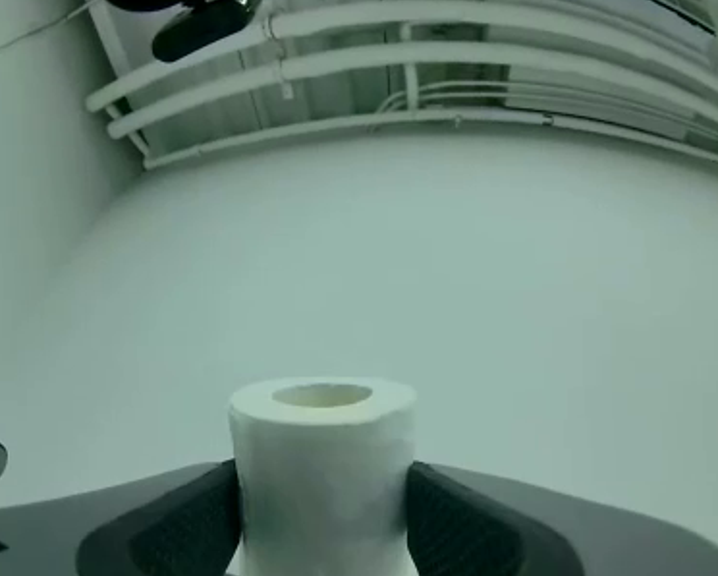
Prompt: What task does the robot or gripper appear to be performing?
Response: Gripping a white roll

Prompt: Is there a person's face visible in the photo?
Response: No, there is not.

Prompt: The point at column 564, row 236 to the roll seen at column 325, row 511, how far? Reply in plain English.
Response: Taking depth into account, the point at column 564, row 236 and the roll seen at column 325, row 511 are 84.6 cm apart.

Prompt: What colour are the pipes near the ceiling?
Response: The pipes near the ceiling are white.

